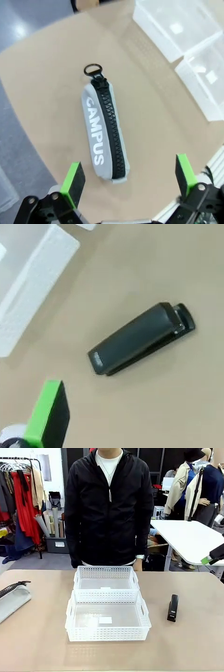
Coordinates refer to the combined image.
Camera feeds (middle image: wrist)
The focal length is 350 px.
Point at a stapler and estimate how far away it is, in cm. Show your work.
Pixel: (140, 338)
Endpoints: (91, 364), (187, 310)
Span in the image = sqrt((187 - 91)^2 + (364 - 310)^2) = 110 px
Real span ≈ 11.9 cm
Distance from the camera = focal length * real span / span in the image = 350 * 11.9 / 110 = 37.9 cm
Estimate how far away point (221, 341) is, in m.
0.363
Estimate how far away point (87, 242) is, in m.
0.449
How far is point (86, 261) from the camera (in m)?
0.443
